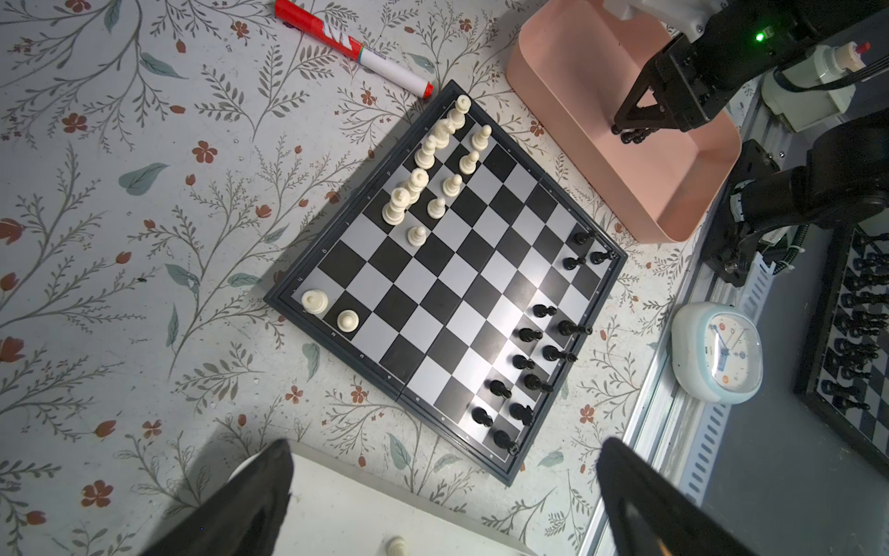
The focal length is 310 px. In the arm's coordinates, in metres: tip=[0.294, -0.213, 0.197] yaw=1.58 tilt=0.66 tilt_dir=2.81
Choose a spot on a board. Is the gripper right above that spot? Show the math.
Board: pixel (442, 300)
Where the gripper would land: (389, 377)
Offset right in the picture ≈ 0.045 m
Offset up in the picture ≈ 0.060 m
Picture right, in the arm's axes = (cos(yaw), sin(yaw)) = (cos(1.58), sin(1.58)) = (-0.009, 1.000)
Picture up, in the arm's axes = (-sin(yaw), cos(yaw)) = (-1.000, -0.009)
Move = offset right × picture right + offset up × picture up = 0.045 × (-0.009, 1.000) + 0.060 × (-1.000, -0.009) = (-0.060, 0.044) m
Target = tip + move = (0.294, -0.213) + (-0.060, 0.044) = (0.234, -0.169) m
Distance to move = √((-0.060)² + 0.044²) = 0.074 m
Lined up (within 0.02 m)? 0.074 ≥ 0.02, so no
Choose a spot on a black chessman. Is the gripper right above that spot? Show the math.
Black chessman: pixel (529, 334)
Where the gripper would land: (389, 377)
Offset right in the picture ≈ 0.123 m
Offset up in the picture ≈ 0.032 m
Picture right, in the arm's axes = (cos(yaw), sin(yaw)) = (cos(1.58), sin(1.58)) = (-0.009, 1.000)
Picture up, in the arm's axes = (-sin(yaw), cos(yaw)) = (-1.000, -0.009)
Move = offset right × picture right + offset up × picture up = 0.123 × (-0.009, 1.000) + 0.032 × (-1.000, -0.009) = (-0.033, 0.123) m
Target = tip + move = (0.294, -0.213) + (-0.033, 0.123) = (0.261, -0.090) m
Distance to move = √((-0.033)² + 0.123²) = 0.127 m
Lined up (within 0.02 m)? 0.127 ≥ 0.02, so no
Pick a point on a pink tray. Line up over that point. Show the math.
Pink tray: pixel (581, 53)
Where the gripper would land: (389, 377)
Offset right in the picture ≈ 0.220 m
Offset up in the picture ≈ 0.340 m
Picture right, in the arm's axes = (cos(yaw), sin(yaw)) = (cos(1.58), sin(1.58)) = (-0.009, 1.000)
Picture up, in the arm's axes = (-sin(yaw), cos(yaw)) = (-1.000, -0.009)
Move = offset right × picture right + offset up × picture up = 0.220 × (-0.009, 1.000) + 0.340 × (-1.000, -0.009) = (-0.342, 0.217) m
Target = tip + move = (0.294, -0.213) + (-0.342, 0.217) = (-0.048, 0.004) m
Distance to move = √((-0.342)² + 0.217²) = 0.405 m
Lined up before the move (within 0.02 m)? 0.405 ≥ 0.02, so no
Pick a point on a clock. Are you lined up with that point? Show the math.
Clock: pixel (717, 346)
Where the gripper would land: (389, 377)
Offset right in the picture ≈ 0.359 m
Offset up in the picture ≈ 0.019 m
Picture right, in the arm's axes = (cos(yaw), sin(yaw)) = (cos(1.58), sin(1.58)) = (-0.009, 1.000)
Picture up, in the arm's axes = (-sin(yaw), cos(yaw)) = (-1.000, -0.009)
Move = offset right × picture right + offset up × picture up = 0.359 × (-0.009, 1.000) + 0.019 × (-1.000, -0.009) = (-0.022, 0.359) m
Target = tip + move = (0.294, -0.213) + (-0.022, 0.359) = (0.272, 0.146) m
Distance to move = √((-0.022)² + 0.359²) = 0.360 m
Lined up (within 0.02 m)? 0.360 ≥ 0.02, so no
